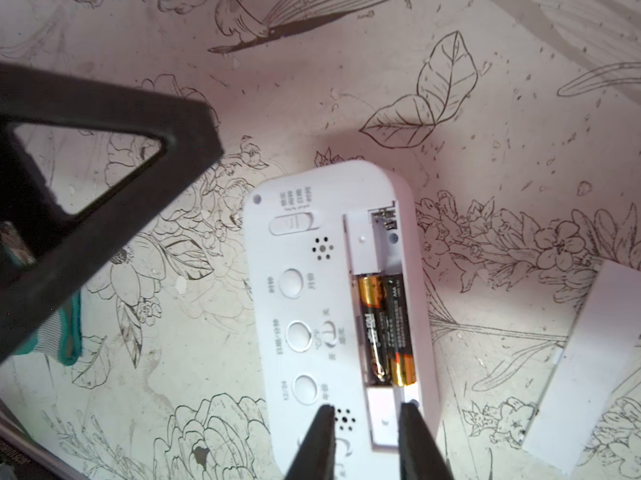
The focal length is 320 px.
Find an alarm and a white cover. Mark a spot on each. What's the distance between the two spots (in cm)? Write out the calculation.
Alarm: at (342, 317), depth ≈ 13.8 cm
White cover: at (593, 367), depth ≈ 14.7 cm
Offset in the image plane ≈ 11.7 cm
Depth offset = 14.7 - 13.8 = 0.9 cm
Total distance = √(offset in the image plane² + depth offset²) = √(11.7² + 0.9²) = 11.7 cm
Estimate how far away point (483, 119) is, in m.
0.159
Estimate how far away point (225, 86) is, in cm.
20.5
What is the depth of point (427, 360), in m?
0.152
